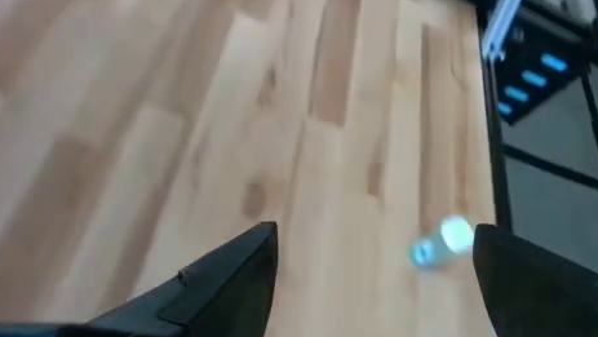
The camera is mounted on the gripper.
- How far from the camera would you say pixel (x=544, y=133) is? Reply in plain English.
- The z-distance from the camera to pixel (x=544, y=133) is 188.2 cm.
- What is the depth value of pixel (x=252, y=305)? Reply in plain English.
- The distance between the lens and pixel (x=252, y=305) is 8.5 cm.
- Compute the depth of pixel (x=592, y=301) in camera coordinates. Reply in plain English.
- In camera coordinates, pixel (x=592, y=301) has a depth of 6.1 cm.
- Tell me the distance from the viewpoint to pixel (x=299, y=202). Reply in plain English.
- Pixel (x=299, y=202) appears at a camera distance of 36.5 cm.
